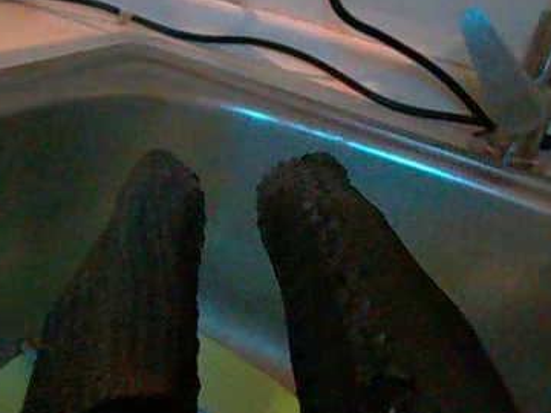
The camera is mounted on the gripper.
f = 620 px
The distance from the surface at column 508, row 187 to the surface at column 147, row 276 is 0.32m.
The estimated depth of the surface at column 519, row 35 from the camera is 0.40m.
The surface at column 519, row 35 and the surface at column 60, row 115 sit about 0.29m from each other.
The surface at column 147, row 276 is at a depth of 0.07m.
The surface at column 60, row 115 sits 0.32m from the camera.
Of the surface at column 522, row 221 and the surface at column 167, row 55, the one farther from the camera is the surface at column 167, row 55.
